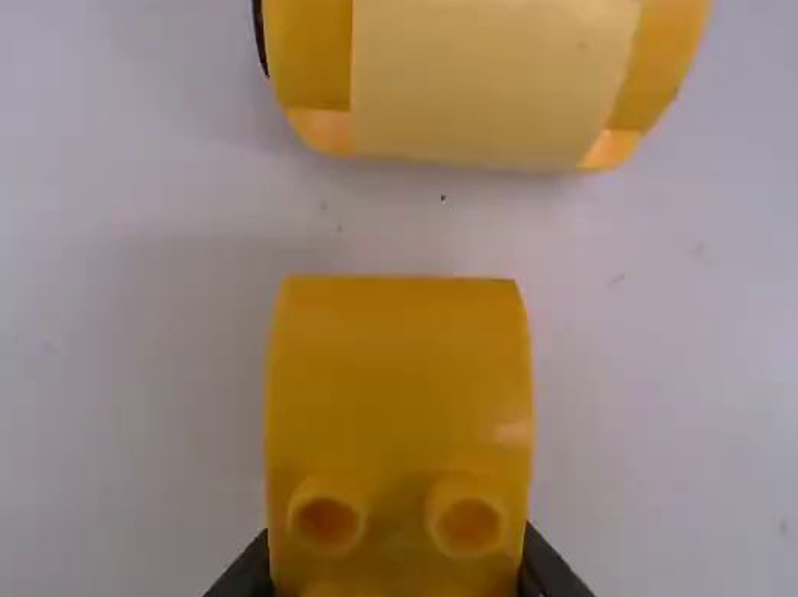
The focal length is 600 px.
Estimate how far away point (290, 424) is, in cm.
7.1
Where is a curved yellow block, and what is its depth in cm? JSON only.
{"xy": [544, 68], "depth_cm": 7.0}
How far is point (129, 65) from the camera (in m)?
0.101
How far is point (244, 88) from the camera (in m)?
0.103
